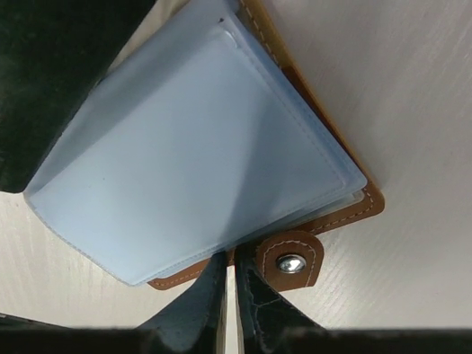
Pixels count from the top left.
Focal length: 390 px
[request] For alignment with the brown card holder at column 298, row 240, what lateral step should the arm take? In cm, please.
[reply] right by 2.2 cm
